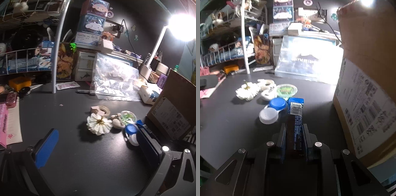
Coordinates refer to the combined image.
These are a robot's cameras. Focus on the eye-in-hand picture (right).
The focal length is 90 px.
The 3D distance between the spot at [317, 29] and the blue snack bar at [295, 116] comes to 36.0 centimeters.
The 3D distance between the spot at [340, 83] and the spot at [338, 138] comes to 9.4 centimeters.
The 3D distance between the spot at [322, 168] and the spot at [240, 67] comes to 49.6 centimeters.
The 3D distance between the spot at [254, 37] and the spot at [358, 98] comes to 43.5 centimeters.
